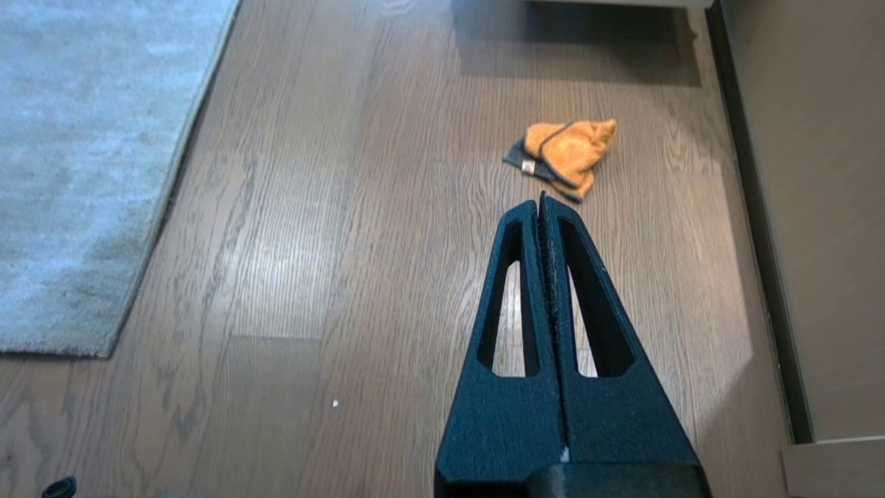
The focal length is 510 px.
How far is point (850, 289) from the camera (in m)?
0.580
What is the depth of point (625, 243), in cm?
77.9
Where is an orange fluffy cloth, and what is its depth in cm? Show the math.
Position in the image: (568, 147)
Opposite edges: (533, 125), (596, 162)
Size in pixels = √((596 - 533)² + (162 - 125)²) = 73 px
Real size ≈ 12.0 cm
Depth = focal length · real size / size in pixels = 510 · 12.0 / 73 = 83.8 cm
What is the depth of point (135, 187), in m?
0.775
